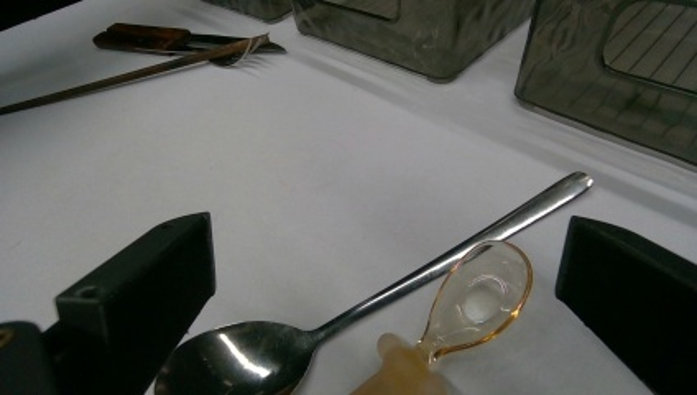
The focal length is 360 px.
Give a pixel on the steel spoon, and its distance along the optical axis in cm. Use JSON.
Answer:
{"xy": [354, 316], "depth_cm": 13.5}

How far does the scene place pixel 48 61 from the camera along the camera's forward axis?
342mm

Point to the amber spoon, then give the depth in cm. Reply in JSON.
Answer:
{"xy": [472, 303], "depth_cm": 12.9}

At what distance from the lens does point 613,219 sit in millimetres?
143

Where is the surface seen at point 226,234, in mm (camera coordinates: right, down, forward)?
(-58, 18, 171)

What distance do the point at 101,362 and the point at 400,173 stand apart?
0.142 meters

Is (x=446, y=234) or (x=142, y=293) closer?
(x=142, y=293)

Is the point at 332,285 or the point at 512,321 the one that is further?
the point at 332,285

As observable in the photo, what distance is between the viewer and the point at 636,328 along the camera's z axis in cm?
6.7

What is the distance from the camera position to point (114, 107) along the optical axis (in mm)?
266

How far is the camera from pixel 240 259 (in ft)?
0.526

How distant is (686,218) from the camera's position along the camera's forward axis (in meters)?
0.138

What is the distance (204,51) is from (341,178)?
7.44 inches

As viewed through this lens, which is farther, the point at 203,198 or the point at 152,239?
the point at 203,198

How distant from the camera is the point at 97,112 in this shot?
0.871ft

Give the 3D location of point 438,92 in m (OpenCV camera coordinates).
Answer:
(0.054, -0.062, 0.213)

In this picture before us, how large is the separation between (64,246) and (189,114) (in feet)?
0.354

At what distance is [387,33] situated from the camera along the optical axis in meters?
0.224
